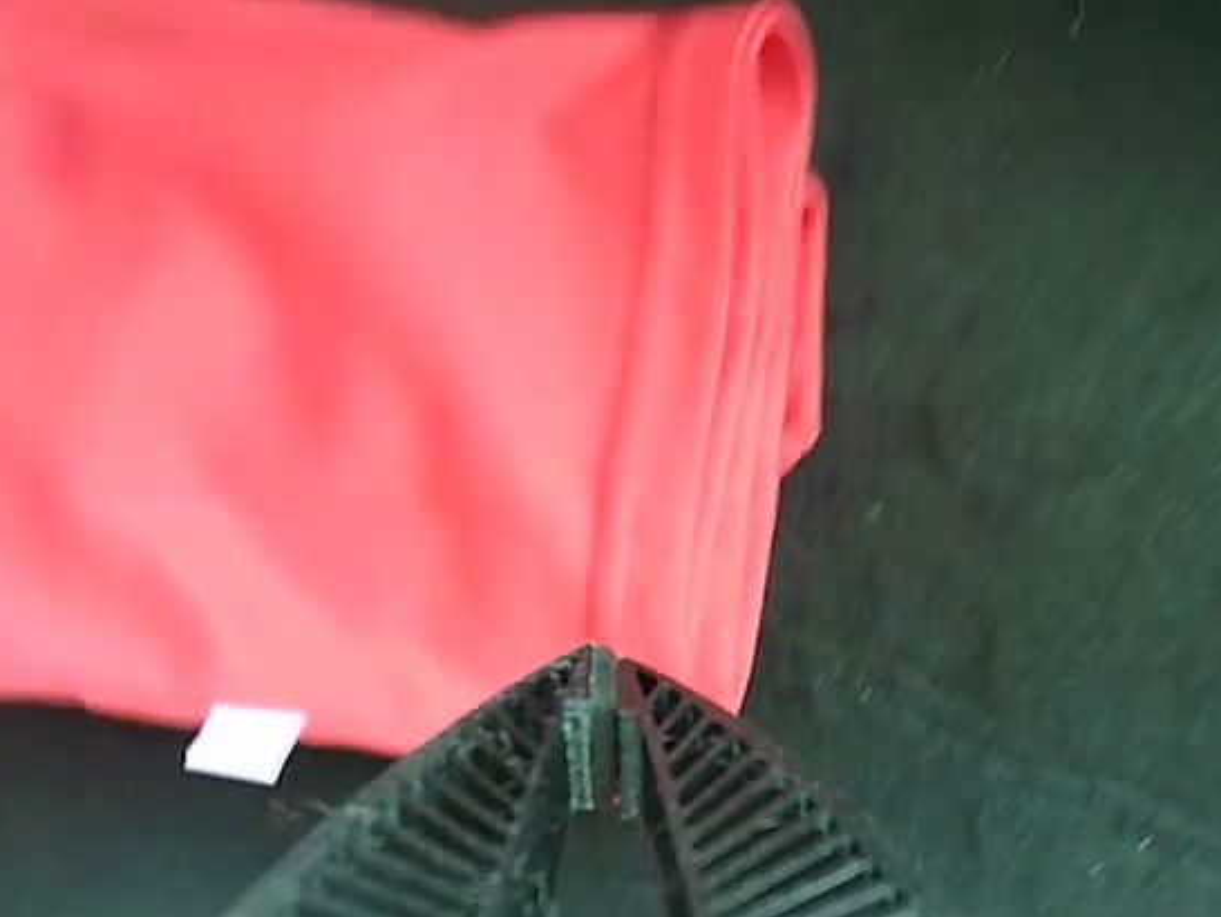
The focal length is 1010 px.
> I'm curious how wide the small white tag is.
2.1 centimeters
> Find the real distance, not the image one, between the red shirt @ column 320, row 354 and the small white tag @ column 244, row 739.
8.2 centimeters
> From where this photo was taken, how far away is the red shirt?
21.5 centimeters
